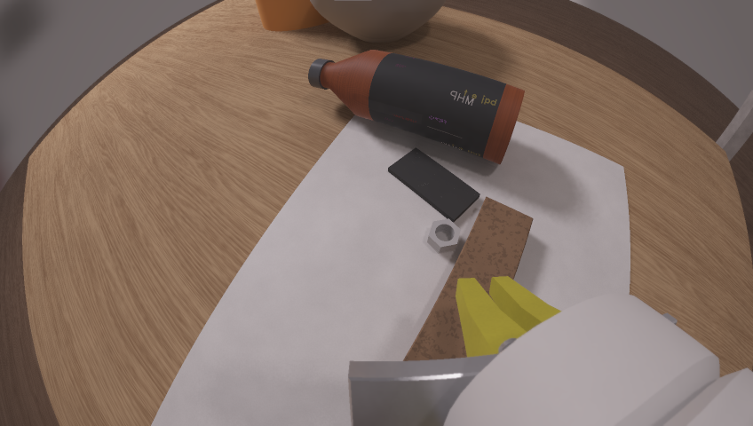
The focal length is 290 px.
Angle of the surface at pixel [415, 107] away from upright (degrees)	20°
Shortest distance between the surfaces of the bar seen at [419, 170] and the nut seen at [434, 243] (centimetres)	0.5cm
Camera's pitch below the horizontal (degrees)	57°
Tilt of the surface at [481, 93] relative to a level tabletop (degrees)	23°
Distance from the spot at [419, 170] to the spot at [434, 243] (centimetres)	6.4cm
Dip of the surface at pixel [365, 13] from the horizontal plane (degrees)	68°
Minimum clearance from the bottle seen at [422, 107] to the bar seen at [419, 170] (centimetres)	1.1cm
